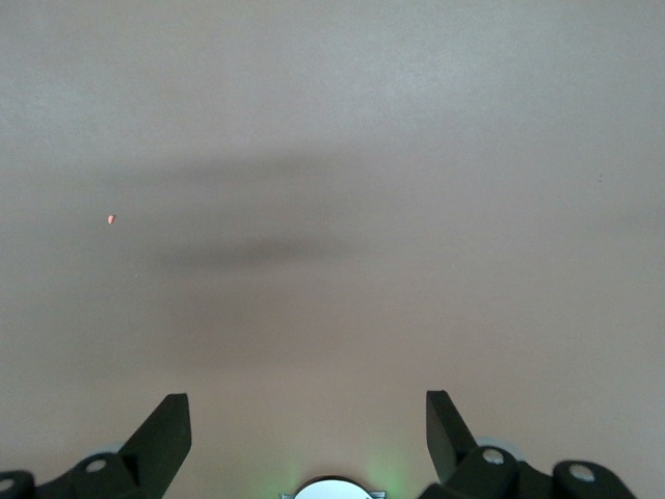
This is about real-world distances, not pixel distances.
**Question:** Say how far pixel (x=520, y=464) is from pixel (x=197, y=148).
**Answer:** 50 cm

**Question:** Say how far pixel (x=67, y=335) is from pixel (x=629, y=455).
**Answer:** 92 cm

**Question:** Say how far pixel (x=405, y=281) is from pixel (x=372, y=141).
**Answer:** 20 cm

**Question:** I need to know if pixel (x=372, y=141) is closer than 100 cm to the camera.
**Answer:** yes

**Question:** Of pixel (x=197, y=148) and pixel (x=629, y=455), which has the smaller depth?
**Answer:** pixel (x=197, y=148)

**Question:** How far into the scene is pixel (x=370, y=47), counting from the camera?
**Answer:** 47 cm

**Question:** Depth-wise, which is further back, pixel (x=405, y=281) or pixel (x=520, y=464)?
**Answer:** pixel (x=405, y=281)

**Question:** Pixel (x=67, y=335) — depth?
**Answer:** 60 cm

